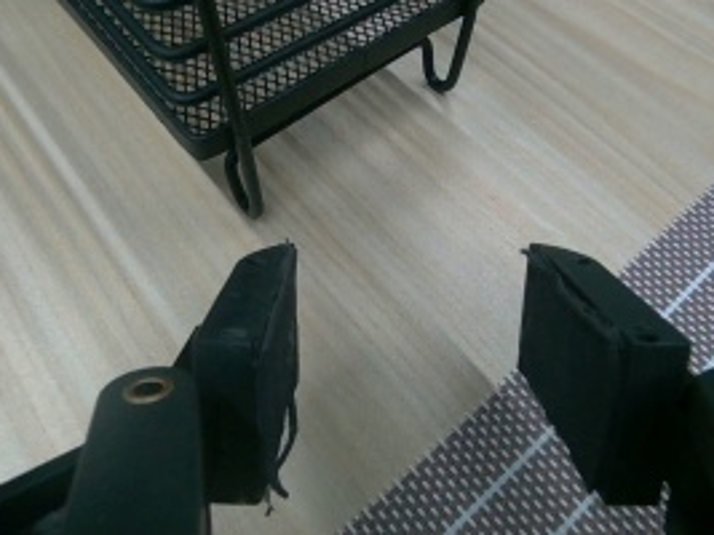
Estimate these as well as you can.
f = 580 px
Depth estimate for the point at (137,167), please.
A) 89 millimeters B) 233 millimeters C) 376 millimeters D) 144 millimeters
D)
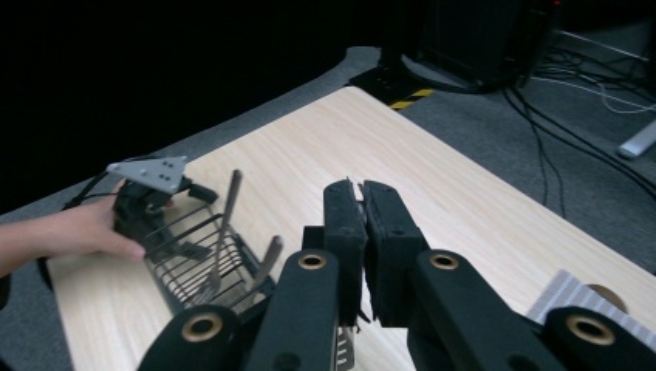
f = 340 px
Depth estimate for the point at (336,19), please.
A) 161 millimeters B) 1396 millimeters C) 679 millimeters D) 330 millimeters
B)
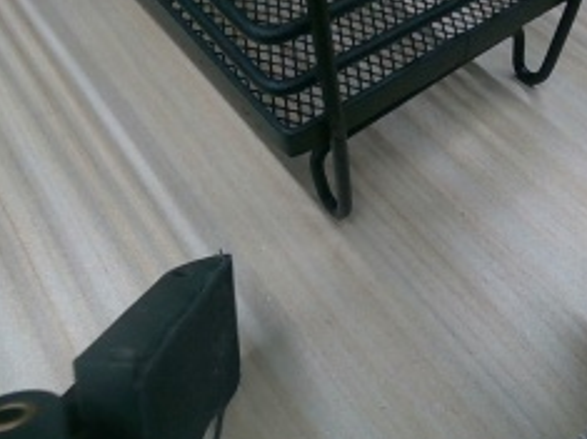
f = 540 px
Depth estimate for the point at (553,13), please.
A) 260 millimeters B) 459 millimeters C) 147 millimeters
C)
